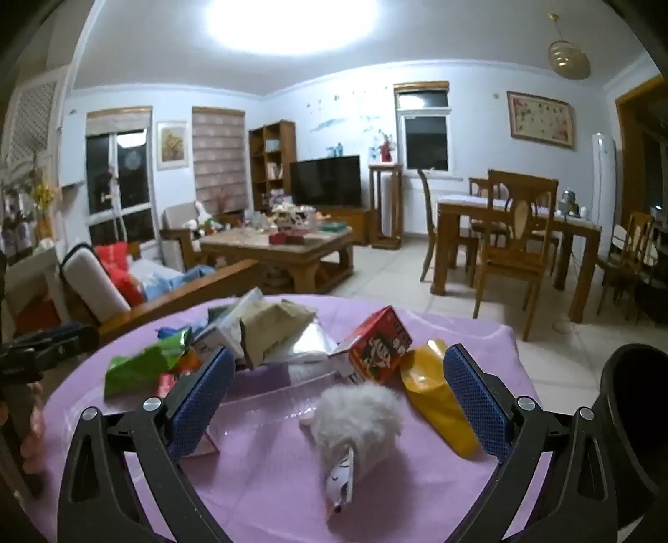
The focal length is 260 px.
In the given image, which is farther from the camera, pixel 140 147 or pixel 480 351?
pixel 140 147

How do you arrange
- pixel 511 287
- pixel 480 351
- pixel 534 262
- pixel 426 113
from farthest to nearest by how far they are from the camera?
pixel 426 113
pixel 511 287
pixel 534 262
pixel 480 351

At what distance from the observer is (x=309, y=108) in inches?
152.37

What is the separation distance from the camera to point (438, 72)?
2.572 m

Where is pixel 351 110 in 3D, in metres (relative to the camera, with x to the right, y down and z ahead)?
(0.265, -2.767, 3.534)

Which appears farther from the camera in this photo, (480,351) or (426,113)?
(426,113)

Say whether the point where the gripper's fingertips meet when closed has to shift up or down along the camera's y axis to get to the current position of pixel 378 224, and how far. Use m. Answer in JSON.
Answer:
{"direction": "up", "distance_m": 0.823}

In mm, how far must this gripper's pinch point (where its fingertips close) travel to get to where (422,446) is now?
99

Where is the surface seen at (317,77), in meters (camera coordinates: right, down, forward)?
(-0.299, -3.571, 3.482)

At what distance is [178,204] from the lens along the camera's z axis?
10.829 ft

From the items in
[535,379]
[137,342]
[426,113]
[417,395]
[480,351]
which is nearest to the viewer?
[417,395]

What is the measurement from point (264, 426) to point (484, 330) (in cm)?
24.8

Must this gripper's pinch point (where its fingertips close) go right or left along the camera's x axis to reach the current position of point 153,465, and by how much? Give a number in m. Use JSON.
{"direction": "left", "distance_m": 0.038}

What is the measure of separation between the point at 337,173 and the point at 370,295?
236.0 cm

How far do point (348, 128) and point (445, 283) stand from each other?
3.069 metres

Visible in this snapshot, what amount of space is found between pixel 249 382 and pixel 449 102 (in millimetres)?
4000

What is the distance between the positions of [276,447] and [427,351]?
150 mm

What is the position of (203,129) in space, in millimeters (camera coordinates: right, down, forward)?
(-2181, -2521, 3347)

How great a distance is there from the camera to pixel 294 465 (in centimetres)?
14.4

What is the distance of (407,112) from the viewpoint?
3.144 metres

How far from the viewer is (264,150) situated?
414.9 centimetres

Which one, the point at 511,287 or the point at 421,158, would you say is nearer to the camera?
the point at 511,287

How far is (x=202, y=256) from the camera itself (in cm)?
289.9

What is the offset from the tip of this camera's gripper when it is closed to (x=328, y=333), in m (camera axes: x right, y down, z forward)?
(-0.008, 0.024, 0.166)

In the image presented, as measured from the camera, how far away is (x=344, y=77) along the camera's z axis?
330.1cm

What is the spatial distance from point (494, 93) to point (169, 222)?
501.6 cm

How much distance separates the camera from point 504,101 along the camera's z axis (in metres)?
2.274
